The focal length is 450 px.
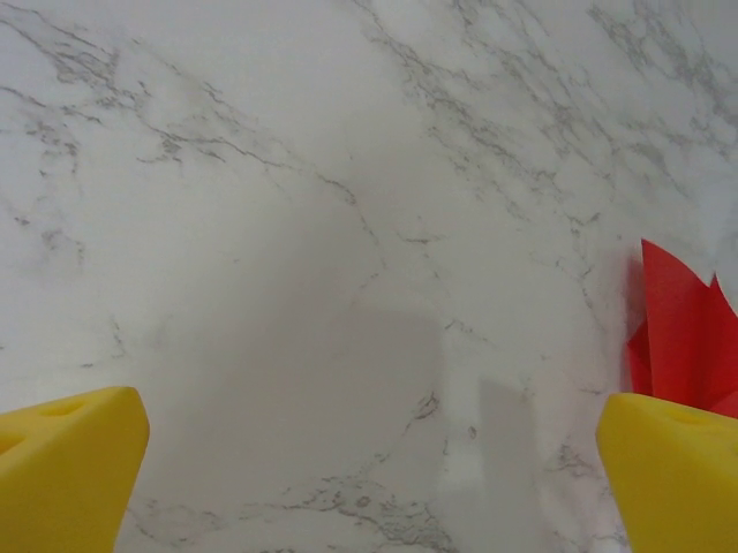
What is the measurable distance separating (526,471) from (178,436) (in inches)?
6.07

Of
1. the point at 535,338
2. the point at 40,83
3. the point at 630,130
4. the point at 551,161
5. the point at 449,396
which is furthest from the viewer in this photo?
the point at 630,130

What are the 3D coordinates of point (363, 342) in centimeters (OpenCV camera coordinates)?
(-0.1, 2.7, 17.9)

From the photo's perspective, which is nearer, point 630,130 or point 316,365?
point 316,365

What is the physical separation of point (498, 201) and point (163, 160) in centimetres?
15.3

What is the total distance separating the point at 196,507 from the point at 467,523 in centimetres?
11.2

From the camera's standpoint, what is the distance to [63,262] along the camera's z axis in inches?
5.38

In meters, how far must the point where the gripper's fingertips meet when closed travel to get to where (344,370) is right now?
0.080

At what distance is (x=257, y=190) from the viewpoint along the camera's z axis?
0.552 ft

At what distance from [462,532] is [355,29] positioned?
223mm

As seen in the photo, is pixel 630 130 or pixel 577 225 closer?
pixel 577 225

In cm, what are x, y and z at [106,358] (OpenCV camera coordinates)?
(-8.1, 2.6, 13.8)

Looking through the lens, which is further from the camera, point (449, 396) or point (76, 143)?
point (449, 396)

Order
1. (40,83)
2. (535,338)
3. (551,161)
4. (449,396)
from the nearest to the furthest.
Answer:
(40,83), (449,396), (535,338), (551,161)

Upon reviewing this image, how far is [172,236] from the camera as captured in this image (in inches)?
5.99

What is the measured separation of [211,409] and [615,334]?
0.217 metres

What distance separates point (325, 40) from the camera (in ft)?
0.629

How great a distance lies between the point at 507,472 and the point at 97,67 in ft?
0.746

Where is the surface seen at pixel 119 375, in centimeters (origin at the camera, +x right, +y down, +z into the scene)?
(-7.7, 3.1, 13.9)

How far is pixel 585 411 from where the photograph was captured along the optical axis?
0.231 metres

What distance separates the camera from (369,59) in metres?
0.201

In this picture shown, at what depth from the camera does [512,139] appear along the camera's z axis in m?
0.236

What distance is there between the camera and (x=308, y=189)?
0.178 meters

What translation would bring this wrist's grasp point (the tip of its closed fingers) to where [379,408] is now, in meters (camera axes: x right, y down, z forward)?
(0.004, 0.023, 0.083)

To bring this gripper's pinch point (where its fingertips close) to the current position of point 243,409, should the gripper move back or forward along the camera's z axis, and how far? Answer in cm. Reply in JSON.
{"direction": "forward", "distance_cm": 6.0}

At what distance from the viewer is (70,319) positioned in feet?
0.444

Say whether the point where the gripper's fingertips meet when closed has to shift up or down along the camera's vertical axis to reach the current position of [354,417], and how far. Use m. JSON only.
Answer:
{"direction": "down", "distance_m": 0.025}
